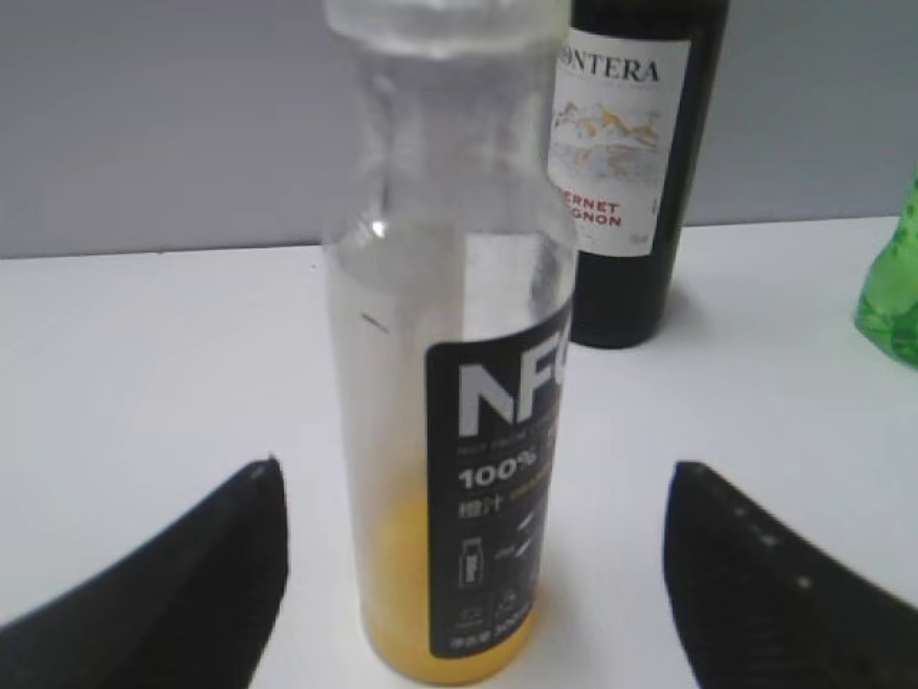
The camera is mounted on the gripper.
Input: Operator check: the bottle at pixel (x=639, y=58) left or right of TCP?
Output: right
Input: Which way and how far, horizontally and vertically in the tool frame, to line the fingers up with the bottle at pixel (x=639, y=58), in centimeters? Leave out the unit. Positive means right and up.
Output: 6.5, 7.3
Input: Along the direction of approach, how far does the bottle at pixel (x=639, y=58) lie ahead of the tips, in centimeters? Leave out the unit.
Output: 19.2
